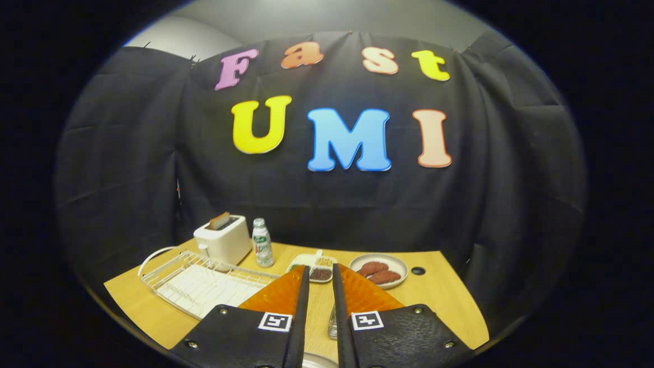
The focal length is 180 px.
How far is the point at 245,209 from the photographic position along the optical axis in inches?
32.87

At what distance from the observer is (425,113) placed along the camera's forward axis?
0.723 metres

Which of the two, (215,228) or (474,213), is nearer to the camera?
(215,228)

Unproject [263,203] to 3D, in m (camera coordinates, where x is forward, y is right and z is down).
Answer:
(0.825, -0.298, 0.102)

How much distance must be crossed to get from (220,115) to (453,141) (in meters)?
1.179

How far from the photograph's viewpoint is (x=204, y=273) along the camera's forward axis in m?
0.442

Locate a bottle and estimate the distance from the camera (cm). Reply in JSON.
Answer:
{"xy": [262, 243], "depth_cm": 55.3}

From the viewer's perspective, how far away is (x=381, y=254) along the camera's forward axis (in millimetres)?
645

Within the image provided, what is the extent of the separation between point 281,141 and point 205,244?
57.5 centimetres

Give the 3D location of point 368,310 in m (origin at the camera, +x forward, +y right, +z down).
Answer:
(0.070, 0.022, 0.073)

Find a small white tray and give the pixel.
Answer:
[313, 265]

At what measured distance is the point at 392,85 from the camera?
72.7cm

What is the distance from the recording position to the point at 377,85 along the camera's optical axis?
28.85 inches

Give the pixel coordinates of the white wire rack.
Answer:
[201,282]

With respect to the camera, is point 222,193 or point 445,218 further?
point 222,193

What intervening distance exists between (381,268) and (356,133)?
0.624 meters

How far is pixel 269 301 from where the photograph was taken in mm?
78

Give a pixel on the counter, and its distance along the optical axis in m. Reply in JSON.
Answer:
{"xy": [441, 299], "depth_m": 0.356}

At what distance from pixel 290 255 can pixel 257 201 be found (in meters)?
0.336

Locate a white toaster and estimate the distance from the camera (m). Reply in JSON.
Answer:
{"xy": [222, 240], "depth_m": 0.484}

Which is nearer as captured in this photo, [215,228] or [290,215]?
[215,228]

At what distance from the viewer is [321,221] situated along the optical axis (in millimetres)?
817
